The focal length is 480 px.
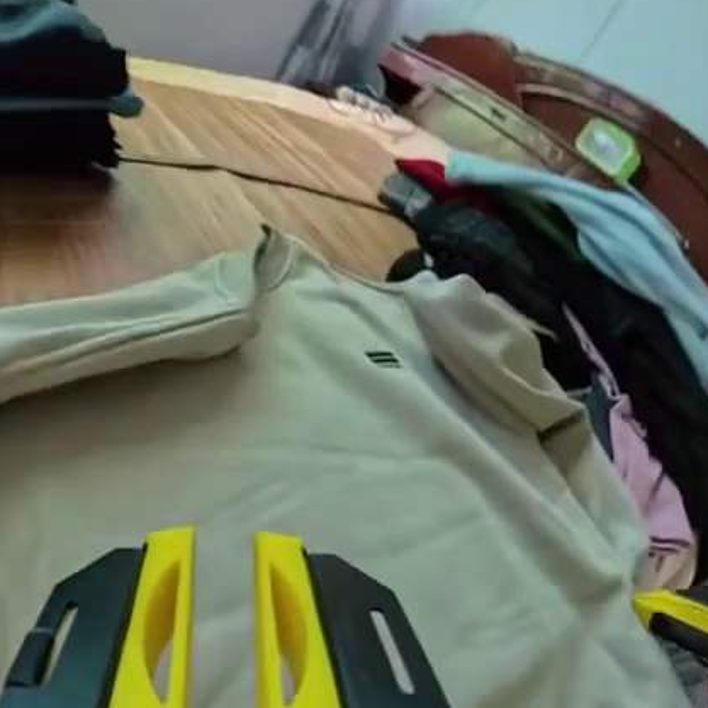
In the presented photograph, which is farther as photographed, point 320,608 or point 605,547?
point 605,547

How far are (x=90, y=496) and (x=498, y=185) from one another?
0.973m

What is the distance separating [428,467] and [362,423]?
0.074 m

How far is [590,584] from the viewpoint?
43.5 centimetres

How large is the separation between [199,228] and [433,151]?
1.468m

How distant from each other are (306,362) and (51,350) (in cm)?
25.1

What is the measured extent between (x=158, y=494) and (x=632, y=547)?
1.718 feet

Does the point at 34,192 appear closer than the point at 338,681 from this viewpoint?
No

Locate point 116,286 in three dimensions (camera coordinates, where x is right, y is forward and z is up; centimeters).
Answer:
(-22.5, 44.7, 8.0)

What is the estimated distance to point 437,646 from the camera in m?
0.305

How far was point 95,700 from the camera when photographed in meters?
0.054

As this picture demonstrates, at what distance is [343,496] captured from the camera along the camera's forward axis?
366mm

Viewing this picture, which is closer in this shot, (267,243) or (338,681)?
(338,681)

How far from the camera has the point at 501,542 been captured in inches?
16.62

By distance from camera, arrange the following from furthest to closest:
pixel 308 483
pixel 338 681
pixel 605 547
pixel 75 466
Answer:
pixel 605 547, pixel 308 483, pixel 75 466, pixel 338 681

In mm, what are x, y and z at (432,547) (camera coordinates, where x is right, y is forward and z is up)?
(69, 375, -151)

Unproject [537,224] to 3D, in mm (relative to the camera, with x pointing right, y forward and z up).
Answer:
(360, 957, 269)

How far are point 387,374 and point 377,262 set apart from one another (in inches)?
12.74

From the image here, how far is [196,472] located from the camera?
31.4 centimetres

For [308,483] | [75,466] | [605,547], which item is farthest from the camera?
[605,547]

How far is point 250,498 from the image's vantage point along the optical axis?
12.52 inches

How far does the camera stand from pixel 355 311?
1.963 ft

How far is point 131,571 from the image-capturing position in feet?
0.284
